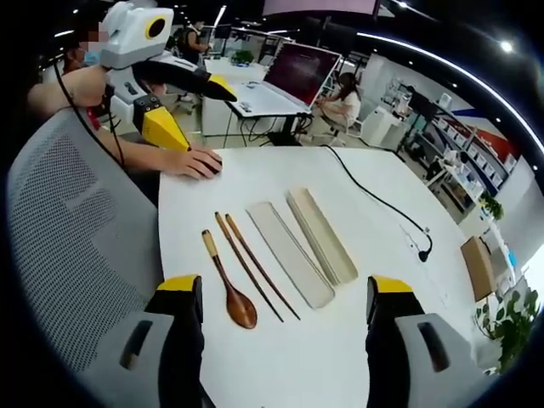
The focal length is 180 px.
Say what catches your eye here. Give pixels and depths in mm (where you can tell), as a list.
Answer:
- flat tray [289, 252]: 314 mm
- black cable [383, 201]
- grey mesh chair [76, 246]
- wooden spoon [228, 283]: 244 mm
- white table [281, 366]

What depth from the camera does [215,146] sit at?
1.86 metres

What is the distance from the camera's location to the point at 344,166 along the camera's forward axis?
58.6cm

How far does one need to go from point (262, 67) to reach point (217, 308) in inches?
133.20

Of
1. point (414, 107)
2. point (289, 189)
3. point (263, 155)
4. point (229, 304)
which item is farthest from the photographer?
point (414, 107)

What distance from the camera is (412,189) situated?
0.68m

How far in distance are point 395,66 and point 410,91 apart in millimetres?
2118

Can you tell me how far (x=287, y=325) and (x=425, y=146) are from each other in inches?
201.94

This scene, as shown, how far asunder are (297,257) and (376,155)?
29.41 inches

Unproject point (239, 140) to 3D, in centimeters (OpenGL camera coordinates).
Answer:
(-51.1, 69.0, -205.7)

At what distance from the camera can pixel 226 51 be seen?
3284 mm

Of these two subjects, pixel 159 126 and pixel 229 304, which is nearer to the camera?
pixel 159 126

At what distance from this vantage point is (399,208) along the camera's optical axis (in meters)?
0.52

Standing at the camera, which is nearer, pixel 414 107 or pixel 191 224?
pixel 191 224

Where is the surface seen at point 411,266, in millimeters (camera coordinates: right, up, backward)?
(340, -180, -356)

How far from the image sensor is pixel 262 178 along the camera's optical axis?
44.3 cm

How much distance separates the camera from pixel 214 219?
1.057 feet

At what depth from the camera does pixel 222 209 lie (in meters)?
0.34
